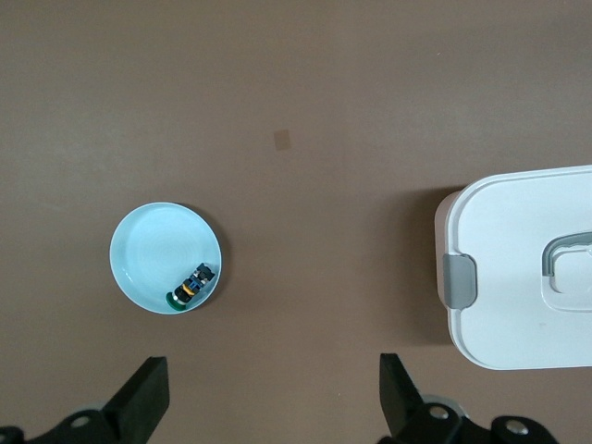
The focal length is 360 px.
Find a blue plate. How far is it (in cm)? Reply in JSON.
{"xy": [153, 249], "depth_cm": 59.3}
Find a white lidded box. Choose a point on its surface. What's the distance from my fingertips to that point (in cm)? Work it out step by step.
Where the fingertips would meet: pixel (276, 361), depth ≈ 16.4 cm
White lidded box: pixel (517, 232), depth ≈ 40.8 cm
Ahead = object depth - fingertip depth = 40.8 - 16.4 = 24.4 cm
Right of the fingertips ≈ 26.1 cm
Down from the fingertips ≈ -5.5 cm
Distance = √(ahead² + right² + down²) = √(24.4² + 26.1² + (-5.5)²) = 36.1 cm
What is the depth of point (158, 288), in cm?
60.0
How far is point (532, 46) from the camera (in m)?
0.52
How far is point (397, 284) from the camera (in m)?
0.58
